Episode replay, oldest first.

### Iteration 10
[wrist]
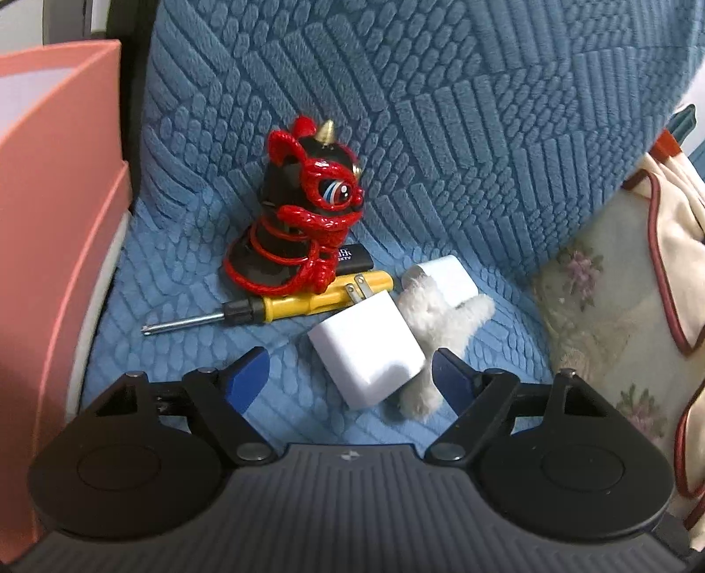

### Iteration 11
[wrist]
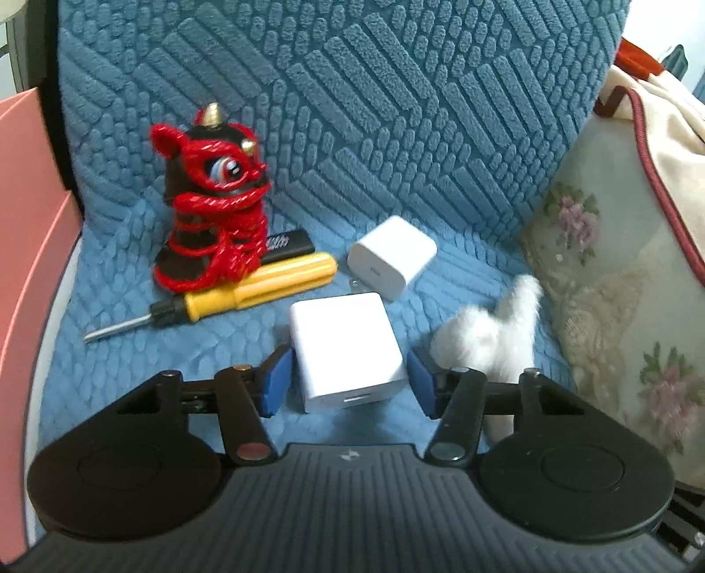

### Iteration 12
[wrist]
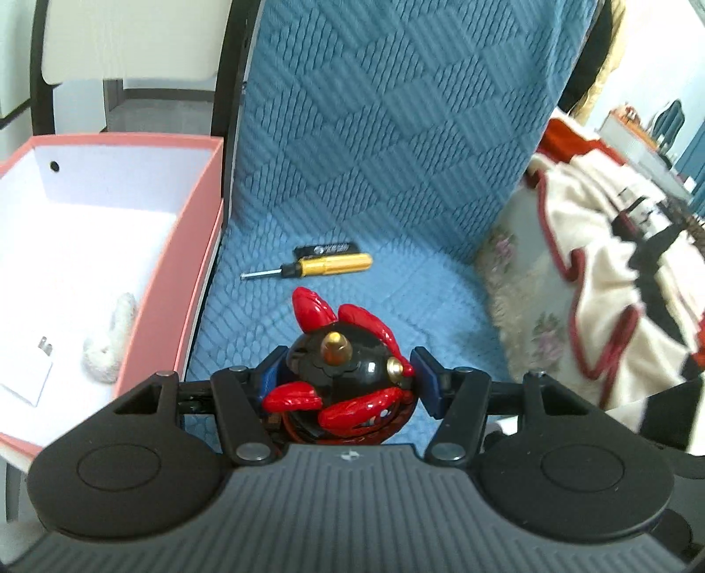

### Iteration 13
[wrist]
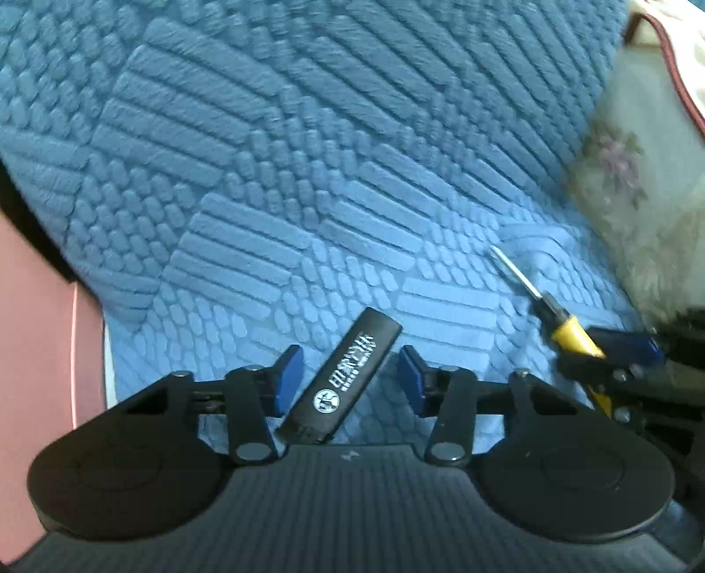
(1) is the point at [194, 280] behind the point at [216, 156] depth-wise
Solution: Yes
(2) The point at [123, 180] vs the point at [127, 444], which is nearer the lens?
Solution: The point at [127, 444]
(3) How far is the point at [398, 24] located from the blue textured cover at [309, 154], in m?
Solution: Around 0.077 metres
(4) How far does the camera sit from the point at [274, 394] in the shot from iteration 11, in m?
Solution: Around 0.108 metres
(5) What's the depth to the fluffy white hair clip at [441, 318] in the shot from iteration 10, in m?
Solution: Around 0.199 metres
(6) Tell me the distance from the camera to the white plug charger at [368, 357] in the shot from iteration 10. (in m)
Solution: Around 0.173 metres
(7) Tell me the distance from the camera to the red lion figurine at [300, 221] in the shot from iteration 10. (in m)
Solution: Around 0.157 metres
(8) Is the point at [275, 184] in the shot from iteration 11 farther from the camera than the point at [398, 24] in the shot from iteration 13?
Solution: Yes
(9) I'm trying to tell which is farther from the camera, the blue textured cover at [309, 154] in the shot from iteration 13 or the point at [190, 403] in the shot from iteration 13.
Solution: The blue textured cover at [309, 154] in the shot from iteration 13
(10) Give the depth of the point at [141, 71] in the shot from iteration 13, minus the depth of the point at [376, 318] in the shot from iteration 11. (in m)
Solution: -0.060 metres
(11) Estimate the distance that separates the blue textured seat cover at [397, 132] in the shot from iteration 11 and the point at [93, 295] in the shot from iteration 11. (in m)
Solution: Around 0.214 metres
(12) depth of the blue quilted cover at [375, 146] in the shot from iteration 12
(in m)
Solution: Around 0.360 metres
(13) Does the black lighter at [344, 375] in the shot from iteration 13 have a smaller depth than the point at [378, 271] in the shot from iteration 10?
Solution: Yes
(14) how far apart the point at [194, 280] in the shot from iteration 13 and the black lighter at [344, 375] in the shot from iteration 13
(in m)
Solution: Around 0.094 metres
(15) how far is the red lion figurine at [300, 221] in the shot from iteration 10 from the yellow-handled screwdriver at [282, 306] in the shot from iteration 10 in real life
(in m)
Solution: Around 0.054 metres
